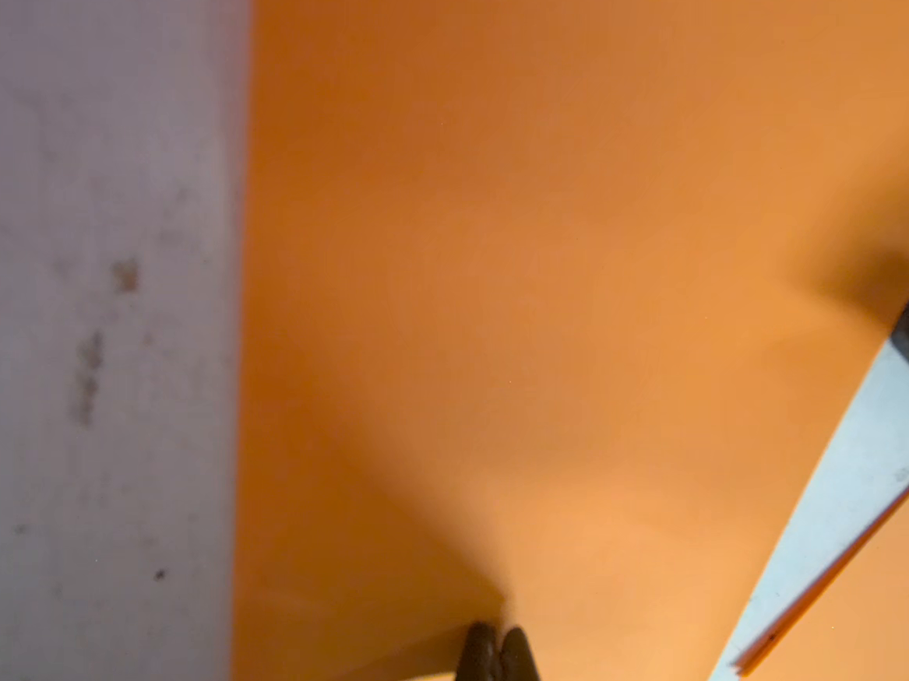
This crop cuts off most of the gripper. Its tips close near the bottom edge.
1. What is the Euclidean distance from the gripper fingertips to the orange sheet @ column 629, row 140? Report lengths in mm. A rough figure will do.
84 millimetres
